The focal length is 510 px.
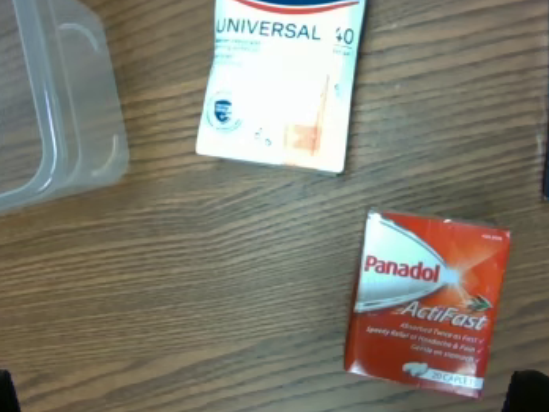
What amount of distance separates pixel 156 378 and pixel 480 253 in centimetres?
20.6

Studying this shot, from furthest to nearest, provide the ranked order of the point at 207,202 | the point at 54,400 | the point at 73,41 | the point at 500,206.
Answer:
the point at 54,400 → the point at 207,202 → the point at 500,206 → the point at 73,41

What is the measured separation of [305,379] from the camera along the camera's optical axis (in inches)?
11.95

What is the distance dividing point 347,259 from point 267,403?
100 mm

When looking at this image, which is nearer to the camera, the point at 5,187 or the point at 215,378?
the point at 215,378

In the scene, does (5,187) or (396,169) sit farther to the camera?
(5,187)

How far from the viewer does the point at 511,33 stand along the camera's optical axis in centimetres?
27.8

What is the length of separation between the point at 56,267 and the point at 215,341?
0.383 ft

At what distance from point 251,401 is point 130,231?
12.9 centimetres

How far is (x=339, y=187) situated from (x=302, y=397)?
126mm

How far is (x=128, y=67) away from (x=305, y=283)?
0.565 feet

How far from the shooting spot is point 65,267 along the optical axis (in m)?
0.33

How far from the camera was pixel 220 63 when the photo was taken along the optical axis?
10.38 inches

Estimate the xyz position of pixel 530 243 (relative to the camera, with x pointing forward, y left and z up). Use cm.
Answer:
(28.0, -13.8, -2.0)

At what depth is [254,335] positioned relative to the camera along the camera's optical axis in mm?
308

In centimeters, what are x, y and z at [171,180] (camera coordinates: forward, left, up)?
(31.4, 6.4, 1.5)

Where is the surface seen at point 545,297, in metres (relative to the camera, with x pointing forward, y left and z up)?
(0.280, -0.145, -0.049)

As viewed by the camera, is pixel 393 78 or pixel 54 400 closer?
pixel 393 78

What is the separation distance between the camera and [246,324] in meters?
0.31

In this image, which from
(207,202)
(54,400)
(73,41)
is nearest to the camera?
(73,41)

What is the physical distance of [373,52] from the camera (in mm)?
291

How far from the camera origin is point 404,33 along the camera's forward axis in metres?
0.29

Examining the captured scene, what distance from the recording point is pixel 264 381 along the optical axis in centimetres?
30.8
